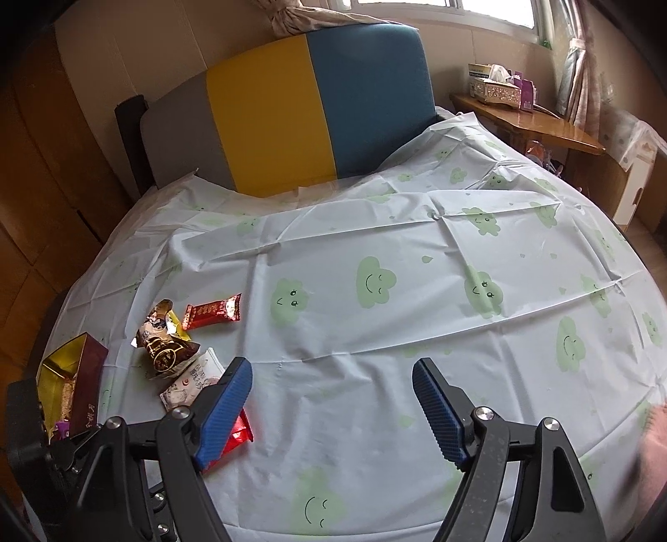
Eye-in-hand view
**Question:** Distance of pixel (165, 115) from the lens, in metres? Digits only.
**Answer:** 0.648

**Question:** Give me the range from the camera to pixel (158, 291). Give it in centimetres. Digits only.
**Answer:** 33.5

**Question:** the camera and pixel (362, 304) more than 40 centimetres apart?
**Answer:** No

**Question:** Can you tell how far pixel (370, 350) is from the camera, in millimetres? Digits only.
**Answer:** 230

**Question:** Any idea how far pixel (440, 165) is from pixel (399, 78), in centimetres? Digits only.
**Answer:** 35.1

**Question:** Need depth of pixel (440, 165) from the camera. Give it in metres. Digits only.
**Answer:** 0.568

